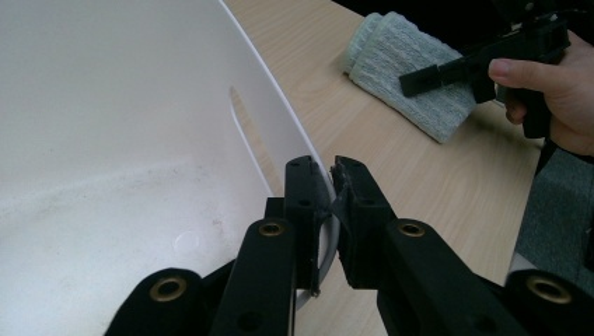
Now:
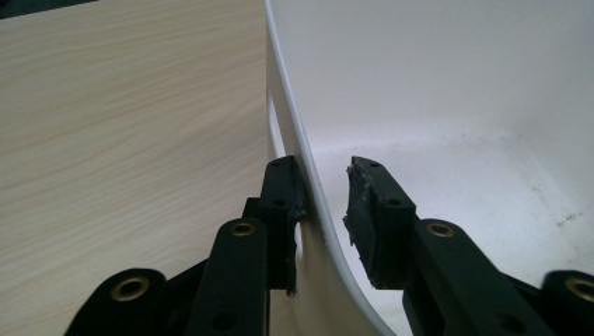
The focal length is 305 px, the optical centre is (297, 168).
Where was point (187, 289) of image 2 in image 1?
on the gripper
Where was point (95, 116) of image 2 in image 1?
out of view
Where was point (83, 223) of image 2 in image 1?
out of view
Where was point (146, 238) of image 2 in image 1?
out of view
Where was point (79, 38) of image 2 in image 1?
out of view
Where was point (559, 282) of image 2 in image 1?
on the gripper
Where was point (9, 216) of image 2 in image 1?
out of view
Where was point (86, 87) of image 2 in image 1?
out of view
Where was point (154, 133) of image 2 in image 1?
out of view
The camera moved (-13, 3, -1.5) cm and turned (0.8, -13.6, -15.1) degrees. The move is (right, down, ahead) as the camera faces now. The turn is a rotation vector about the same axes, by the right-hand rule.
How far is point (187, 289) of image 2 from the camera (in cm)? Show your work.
In image 1: it moves with the camera, so can't triangulate
Depth by eye ~ 6.5 cm
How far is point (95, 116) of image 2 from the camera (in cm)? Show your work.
In image 1: out of view, so can't triangulate
Depth by eye ~ 26.7 cm
